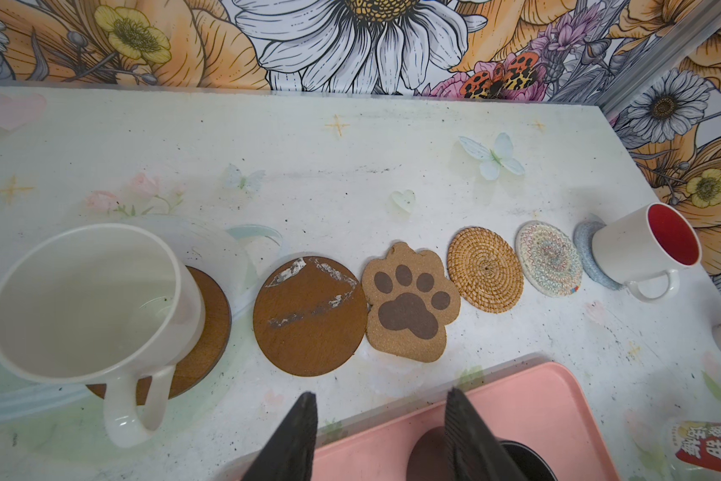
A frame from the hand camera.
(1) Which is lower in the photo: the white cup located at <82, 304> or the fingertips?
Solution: the fingertips
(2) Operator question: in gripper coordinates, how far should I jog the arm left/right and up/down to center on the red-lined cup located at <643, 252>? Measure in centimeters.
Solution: 32.7 centimeters to the right / 7.8 centimeters down
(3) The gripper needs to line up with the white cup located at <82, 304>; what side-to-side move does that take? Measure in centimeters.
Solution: 19.8 centimeters to the left
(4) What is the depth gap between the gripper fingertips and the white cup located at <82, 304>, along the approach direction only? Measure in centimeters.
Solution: 9.5 centimeters
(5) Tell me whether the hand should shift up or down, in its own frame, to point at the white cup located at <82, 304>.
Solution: down
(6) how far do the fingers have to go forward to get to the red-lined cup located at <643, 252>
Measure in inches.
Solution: 9.8 inches
